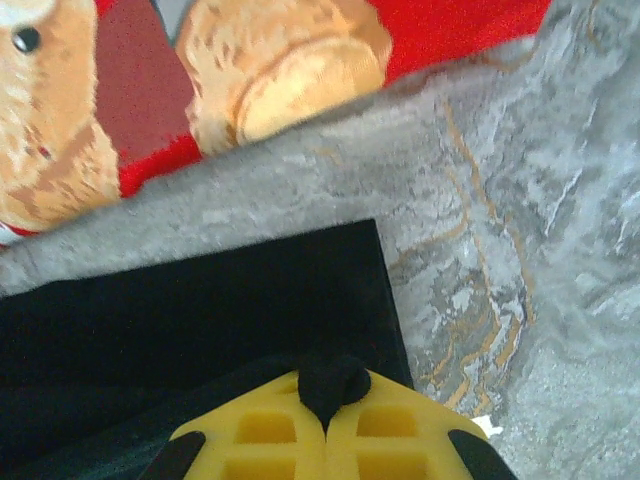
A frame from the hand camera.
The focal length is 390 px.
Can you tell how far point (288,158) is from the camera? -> Roughly 0.135 m.
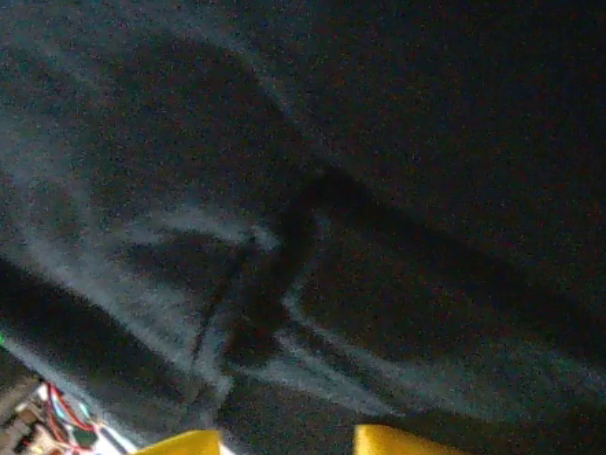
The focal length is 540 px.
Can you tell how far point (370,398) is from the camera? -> Roughly 0.087 m.
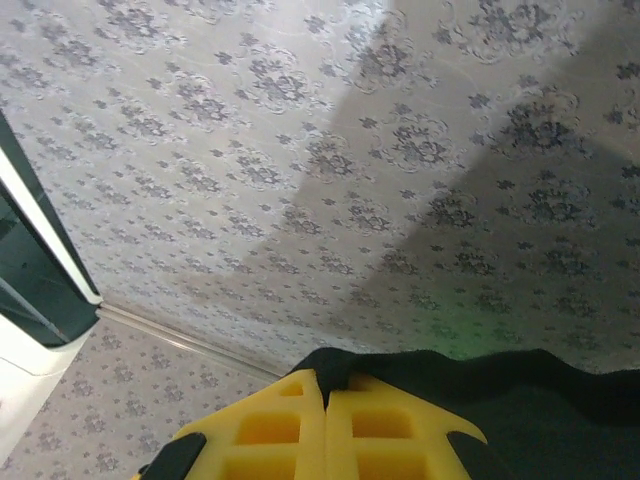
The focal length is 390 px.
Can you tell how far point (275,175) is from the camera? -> Roughly 0.412 m.
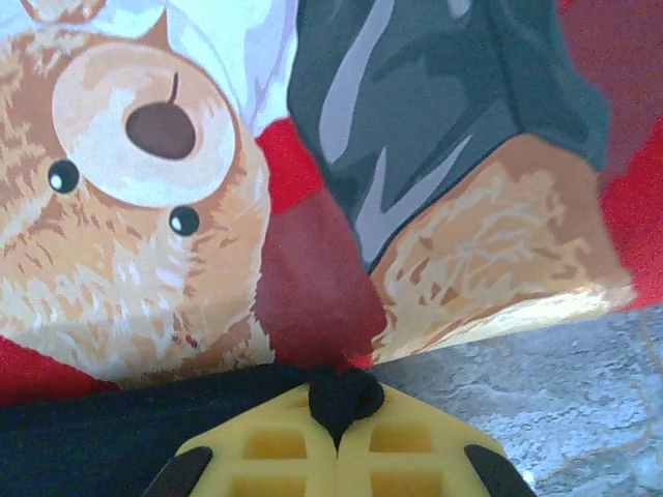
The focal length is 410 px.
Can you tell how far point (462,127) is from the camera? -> Roughly 0.086 m.
